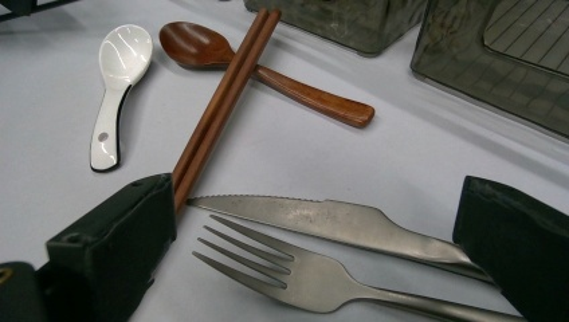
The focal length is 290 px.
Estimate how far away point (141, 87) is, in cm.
21.8
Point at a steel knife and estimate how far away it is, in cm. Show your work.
Location: (352, 224)
Opposite edges: (339, 241), (349, 203)
Span in the image = sqrt((349 - 339)^2 + (241 - 203)^2) = 39 px
Real span ≈ 1.9 cm
Depth = focal length * real span / span in the image = 290 * 1.9 / 39 = 14.1 cm
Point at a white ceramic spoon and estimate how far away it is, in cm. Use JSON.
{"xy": [125, 51], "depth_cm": 22.2}
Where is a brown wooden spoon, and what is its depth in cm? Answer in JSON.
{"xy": [197, 48], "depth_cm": 21.7}
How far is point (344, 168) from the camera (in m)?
0.153
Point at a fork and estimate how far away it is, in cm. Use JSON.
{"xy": [314, 286], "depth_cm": 11.7}
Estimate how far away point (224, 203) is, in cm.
14.7
